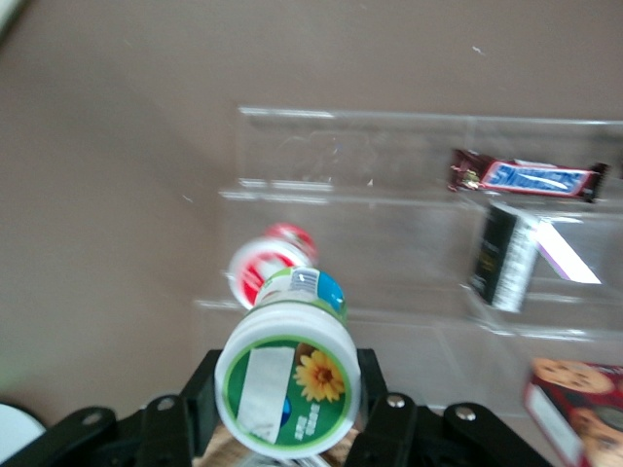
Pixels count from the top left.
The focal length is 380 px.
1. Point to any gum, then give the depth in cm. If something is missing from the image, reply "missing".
(288, 378), 13.0 cm
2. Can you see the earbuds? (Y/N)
N
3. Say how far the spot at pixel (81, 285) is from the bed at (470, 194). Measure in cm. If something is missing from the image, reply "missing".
missing
